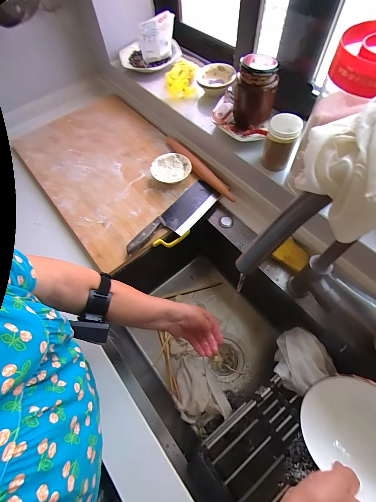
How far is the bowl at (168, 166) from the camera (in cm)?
68.9
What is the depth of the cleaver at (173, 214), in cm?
61.4
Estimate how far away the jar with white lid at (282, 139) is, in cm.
53.7
